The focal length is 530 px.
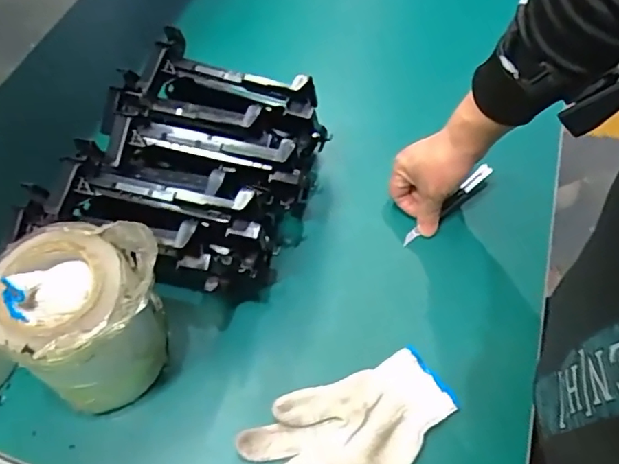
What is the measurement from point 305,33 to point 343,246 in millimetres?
561

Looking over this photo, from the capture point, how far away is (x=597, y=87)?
456 mm

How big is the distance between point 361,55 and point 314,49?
0.12m

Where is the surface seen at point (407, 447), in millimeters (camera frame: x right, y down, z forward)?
(90, 199, 500)

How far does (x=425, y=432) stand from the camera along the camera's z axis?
50.6 centimetres

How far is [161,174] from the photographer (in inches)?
20.84

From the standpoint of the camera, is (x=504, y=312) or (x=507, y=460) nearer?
(x=507, y=460)

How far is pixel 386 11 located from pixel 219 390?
0.85 meters

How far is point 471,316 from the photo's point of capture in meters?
0.58

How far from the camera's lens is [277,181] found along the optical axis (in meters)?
0.54

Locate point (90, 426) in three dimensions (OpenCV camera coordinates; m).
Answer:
(-0.215, 0.191, 0.513)

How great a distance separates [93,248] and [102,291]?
0.04 meters

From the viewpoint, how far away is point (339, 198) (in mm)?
677

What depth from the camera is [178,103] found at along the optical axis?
22.72 inches

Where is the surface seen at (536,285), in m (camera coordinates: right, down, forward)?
(0.249, 0.059, 0.605)

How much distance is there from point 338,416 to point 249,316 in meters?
0.14

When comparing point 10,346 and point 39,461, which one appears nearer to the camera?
point 10,346

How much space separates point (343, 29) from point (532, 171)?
1.800ft

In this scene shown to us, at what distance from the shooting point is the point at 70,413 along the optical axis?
52.1 cm

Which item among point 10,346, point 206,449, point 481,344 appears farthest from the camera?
point 481,344

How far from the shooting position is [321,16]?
40.10 inches

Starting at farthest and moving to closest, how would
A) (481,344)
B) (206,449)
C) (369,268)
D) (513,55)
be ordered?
(369,268)
(481,344)
(206,449)
(513,55)

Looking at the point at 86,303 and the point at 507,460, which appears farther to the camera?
the point at 507,460
